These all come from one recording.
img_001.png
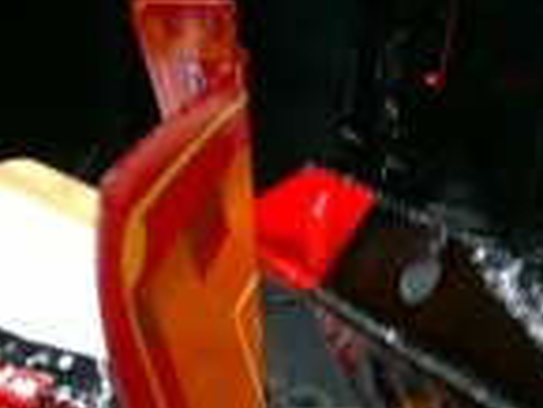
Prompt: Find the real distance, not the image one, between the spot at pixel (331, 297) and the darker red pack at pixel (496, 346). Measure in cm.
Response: 4.7 centimeters

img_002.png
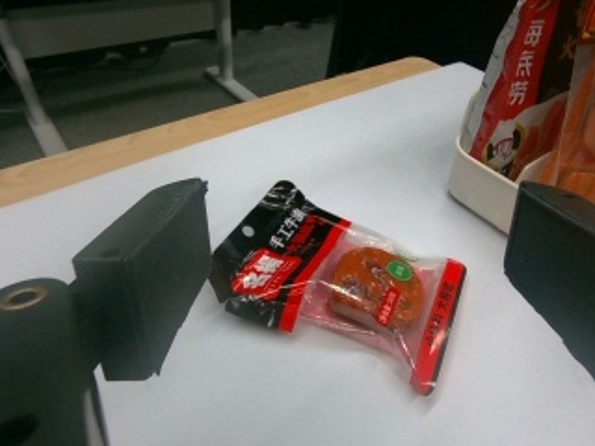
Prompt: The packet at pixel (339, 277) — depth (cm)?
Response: 25.4 centimeters

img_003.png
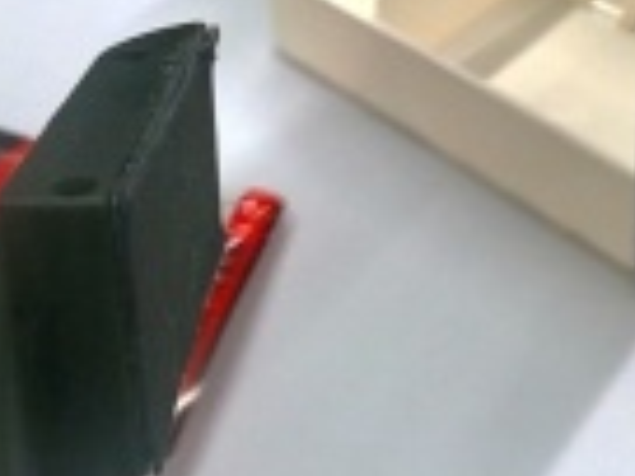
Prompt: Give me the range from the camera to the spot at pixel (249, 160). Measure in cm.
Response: 38.1 centimeters

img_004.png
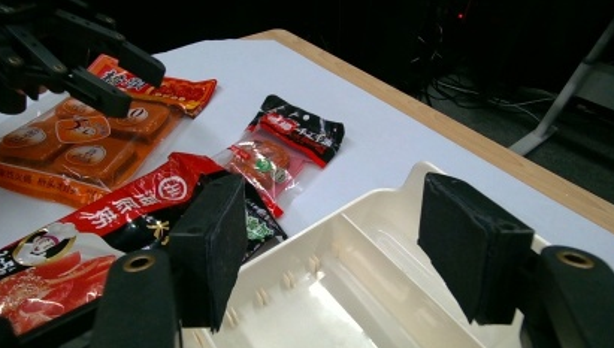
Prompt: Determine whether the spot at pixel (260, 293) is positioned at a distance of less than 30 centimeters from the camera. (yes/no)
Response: Yes

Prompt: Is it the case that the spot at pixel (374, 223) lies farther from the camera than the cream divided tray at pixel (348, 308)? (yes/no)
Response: Yes

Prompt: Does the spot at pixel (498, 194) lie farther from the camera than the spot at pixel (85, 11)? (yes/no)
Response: Yes

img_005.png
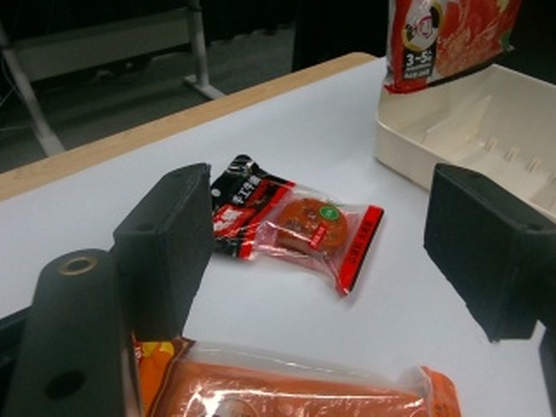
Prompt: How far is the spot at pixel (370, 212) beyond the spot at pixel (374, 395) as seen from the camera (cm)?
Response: 12.7 centimeters

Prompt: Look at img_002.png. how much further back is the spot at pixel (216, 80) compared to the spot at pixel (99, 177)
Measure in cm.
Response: 157.8 centimeters

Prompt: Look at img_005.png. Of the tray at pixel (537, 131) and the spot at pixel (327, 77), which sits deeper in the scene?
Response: The spot at pixel (327, 77)

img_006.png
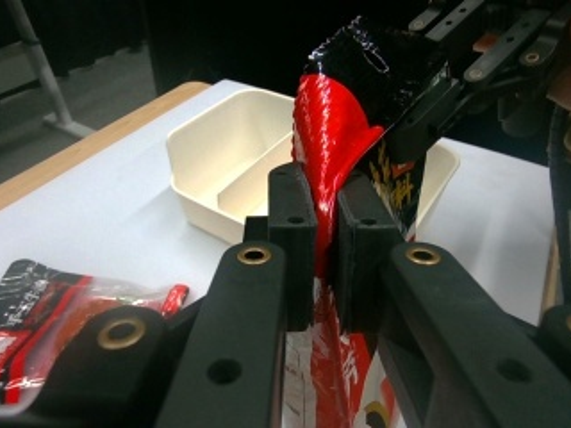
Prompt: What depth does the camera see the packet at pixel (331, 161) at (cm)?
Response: 10.5 centimeters

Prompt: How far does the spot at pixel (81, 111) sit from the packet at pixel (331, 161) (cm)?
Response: 215.5 centimeters

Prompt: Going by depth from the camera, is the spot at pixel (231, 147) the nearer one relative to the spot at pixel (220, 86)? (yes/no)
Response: Yes

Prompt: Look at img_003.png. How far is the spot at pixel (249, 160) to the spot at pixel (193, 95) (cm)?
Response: 28.2 centimeters

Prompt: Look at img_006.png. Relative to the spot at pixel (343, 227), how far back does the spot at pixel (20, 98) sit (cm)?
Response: 198.2 centimeters

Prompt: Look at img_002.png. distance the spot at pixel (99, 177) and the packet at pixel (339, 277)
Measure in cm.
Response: 22.0 centimeters

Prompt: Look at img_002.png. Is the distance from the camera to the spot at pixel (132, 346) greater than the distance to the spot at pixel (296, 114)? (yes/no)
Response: No

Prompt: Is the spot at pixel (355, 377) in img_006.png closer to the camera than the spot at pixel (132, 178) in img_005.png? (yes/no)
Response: Yes

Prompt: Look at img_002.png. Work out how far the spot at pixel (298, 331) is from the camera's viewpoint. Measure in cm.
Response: 24.7 centimeters

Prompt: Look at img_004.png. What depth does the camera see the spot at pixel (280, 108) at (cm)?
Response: 41.0 centimeters

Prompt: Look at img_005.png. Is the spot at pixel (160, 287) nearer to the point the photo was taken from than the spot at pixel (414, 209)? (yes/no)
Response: Yes

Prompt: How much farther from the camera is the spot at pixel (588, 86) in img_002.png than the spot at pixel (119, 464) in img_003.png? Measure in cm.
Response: 15.5 centimeters

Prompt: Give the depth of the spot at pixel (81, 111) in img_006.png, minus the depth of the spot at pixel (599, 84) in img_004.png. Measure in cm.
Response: 61.8 centimeters

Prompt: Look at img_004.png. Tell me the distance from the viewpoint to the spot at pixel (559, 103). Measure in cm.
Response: 140.6 centimeters

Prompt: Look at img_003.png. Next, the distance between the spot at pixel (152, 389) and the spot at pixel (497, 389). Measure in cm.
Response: 24.8 centimeters

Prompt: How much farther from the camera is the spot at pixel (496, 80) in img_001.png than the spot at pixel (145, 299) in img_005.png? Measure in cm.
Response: 190.1 centimeters

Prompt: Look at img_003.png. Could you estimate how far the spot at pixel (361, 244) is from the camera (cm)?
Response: 35.7 centimeters

